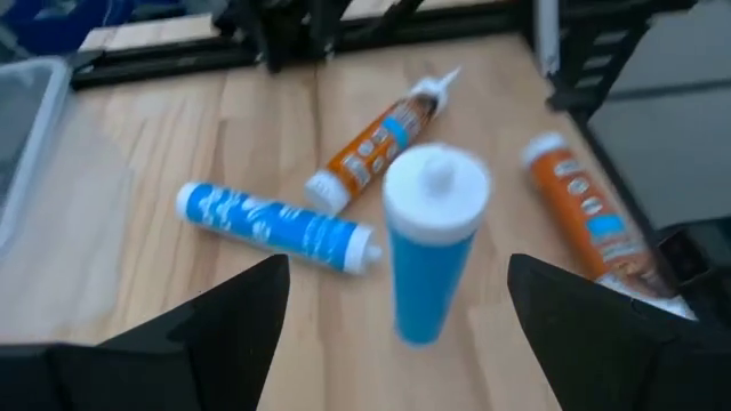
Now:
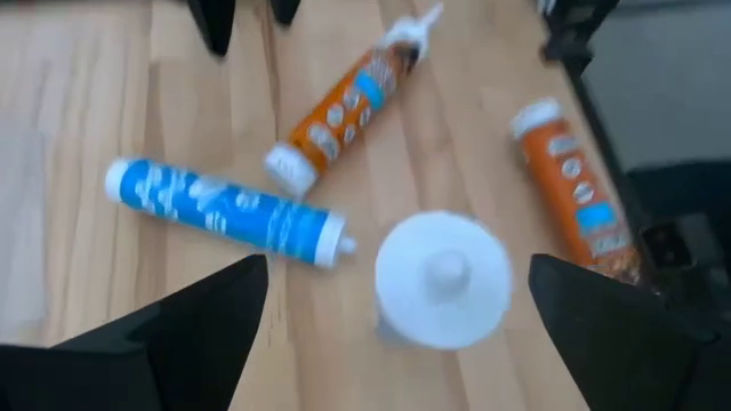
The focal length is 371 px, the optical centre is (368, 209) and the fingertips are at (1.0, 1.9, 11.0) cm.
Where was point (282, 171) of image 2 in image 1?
[320, 191]
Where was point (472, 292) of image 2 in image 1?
[457, 186]
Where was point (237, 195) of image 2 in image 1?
[280, 209]
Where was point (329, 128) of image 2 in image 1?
[360, 157]
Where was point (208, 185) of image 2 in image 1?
[258, 201]
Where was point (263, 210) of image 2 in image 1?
[301, 221]
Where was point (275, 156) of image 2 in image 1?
[315, 180]
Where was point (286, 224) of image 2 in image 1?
[320, 232]
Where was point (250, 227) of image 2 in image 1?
[289, 236]
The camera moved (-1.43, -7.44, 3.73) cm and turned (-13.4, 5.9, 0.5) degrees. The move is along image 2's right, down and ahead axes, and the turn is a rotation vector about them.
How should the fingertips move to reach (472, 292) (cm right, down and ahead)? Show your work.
In image 1: (457, 186)
Lens distortion: small
Corrected for the turn = (457, 186) rotated by (13.4, -5.9, -0.5) degrees = (420, 97)
Disparity in y = 97 - 292 = -195 px
Pixels from centre = 97 - 209 = -112 px
Depth = (focal length * move down - pixels from centre * move ahead) / disparity = (371 * (-7.44) - (-112) * 3.73) / (-195) = (-2760.24 - (-417.76)) / (-195) = -2342.48 / (-195) = 12.0 cm
Right of the camera = (x - centre x) * depth / focal length = (472 - 368) * 12.0 / 371 = 3.4 cm
Down from the camera = (y - centre y) * depth / focal length = (292 - 209) * 12.0 / 371 = 2.7 cm
Offset = (right, down, depth) - fingertips = (3.4, 2.7, 12.0) - (1.0, 1.9, 11.0) = (2.4, 0.8, 1.0) cm
Between the fingers? maybe
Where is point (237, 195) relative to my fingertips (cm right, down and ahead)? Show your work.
In image 1: (280, 209)
Lens distortion: small
Corrected for the turn = (280, 209) rotated by (13.4, -5.9, -0.5) degrees = (235, 120)
Disparity in y = 120 - 195 = -75 px
Pixels from centre = 120 - 209 = -89 px
Depth = (focal length * move down - pixels from centre * move ahead) / disparity = (371 * (-7.44) - (-89) * 3.73) / (-75) = (-2760.24 - (-331.97)) / (-75) = -2428.27 / (-75) = 32.4 cm
Right of the camera = (x - centre x) * depth / focal length = (237 - 368) * 32.4 / 371 = -11.4 cm
Down from the camera = (y - centre y) * depth / focal length = (195 - 209) * 32.4 / 371 = -1.2 cm
Offset = (right, down, depth) - fingertips = (-11.4, -1.2, 32.4) - (1.0, 1.9, 11.0) = (-12.4, -3.1, 21.4) cm
Between the fingers? no
